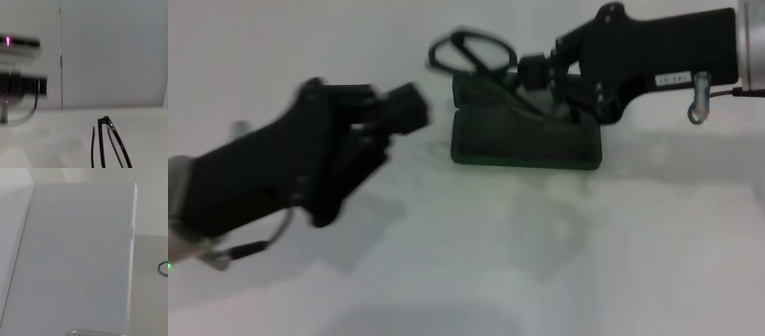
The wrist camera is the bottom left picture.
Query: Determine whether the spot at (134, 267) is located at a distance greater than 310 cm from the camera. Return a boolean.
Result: False
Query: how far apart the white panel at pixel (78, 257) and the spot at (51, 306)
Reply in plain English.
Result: About 18.2 cm, straight-line.
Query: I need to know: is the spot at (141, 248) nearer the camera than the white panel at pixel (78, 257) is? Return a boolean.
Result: False
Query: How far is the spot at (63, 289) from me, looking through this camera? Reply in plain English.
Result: Looks like 94.7 cm.
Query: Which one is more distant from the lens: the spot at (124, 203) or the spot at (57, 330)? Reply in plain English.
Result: It's the spot at (124, 203).
